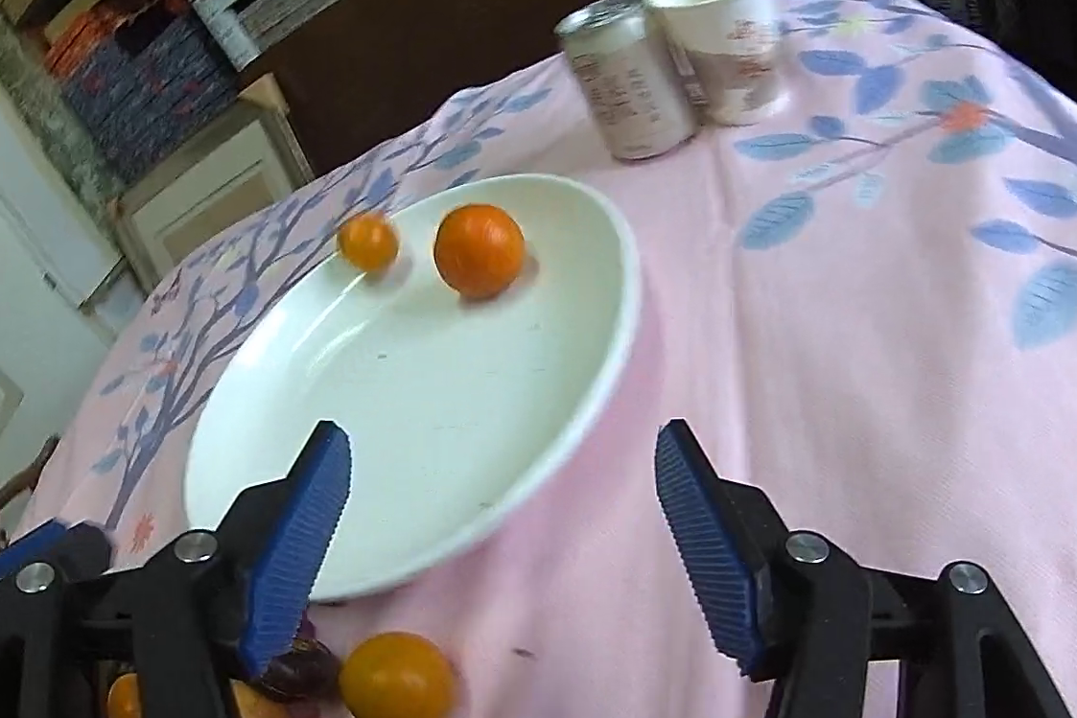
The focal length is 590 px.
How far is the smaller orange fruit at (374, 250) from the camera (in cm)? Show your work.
Actual size ≈ 3.9 cm
Endpoints: (349, 219), (389, 268)
Apparent size = √((389 - 349)² + (268 - 219)²) = 63 px
Depth = focal length × actual size / apparent size = 590 × 3.9 / 63 = 36.5 cm
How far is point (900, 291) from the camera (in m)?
0.18
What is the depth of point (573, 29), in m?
0.32
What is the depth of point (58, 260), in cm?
122.4
